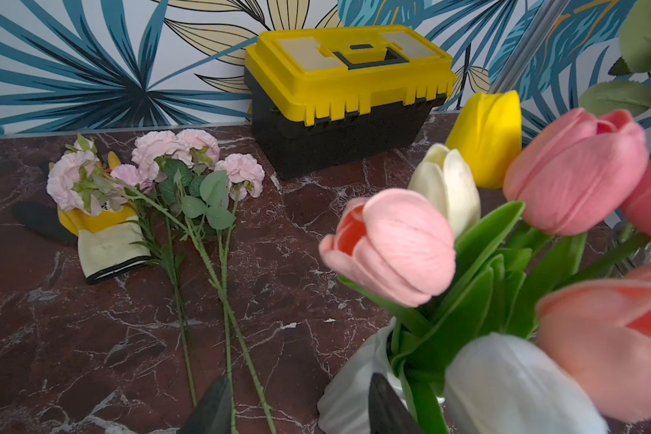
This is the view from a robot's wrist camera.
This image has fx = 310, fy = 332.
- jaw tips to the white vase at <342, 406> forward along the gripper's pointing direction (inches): 4
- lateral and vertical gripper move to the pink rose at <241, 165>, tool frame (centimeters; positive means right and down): (-9, +7)
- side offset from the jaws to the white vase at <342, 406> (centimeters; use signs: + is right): +4
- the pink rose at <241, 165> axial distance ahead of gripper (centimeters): 40
